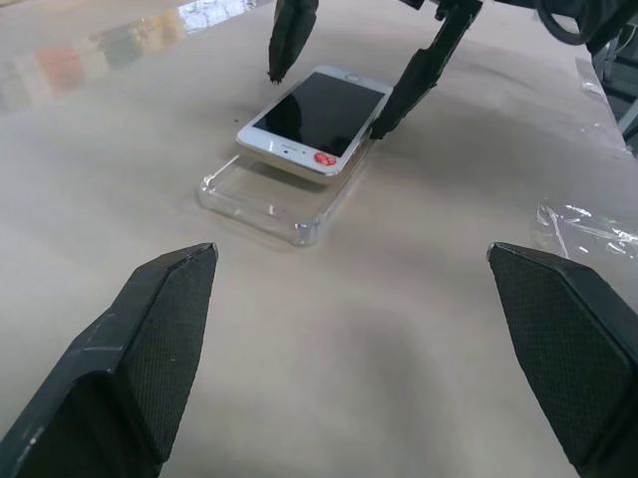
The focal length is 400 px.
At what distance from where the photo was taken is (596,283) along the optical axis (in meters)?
0.072

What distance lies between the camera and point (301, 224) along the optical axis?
0.163 m

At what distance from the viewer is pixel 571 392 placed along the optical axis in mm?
67

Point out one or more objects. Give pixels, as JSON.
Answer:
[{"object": "clear plastic phone case", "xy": [274, 199]}]

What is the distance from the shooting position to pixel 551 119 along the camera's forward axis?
0.951 ft

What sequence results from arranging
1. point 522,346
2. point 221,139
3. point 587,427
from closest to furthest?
point 587,427, point 522,346, point 221,139

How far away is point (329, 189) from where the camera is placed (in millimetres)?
189

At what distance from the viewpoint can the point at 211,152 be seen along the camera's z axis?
0.652ft

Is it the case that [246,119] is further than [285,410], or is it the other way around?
[246,119]

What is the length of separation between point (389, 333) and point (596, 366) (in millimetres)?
73

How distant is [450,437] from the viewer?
110mm

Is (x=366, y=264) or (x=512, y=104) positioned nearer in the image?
(x=366, y=264)

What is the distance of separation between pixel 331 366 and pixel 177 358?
58mm

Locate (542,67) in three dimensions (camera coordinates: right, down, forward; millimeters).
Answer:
(216, -168, 376)

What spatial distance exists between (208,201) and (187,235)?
20 mm

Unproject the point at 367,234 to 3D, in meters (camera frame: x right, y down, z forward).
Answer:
(0.021, -0.003, 0.170)

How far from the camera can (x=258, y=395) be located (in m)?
0.111

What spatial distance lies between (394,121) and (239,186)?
0.286 ft
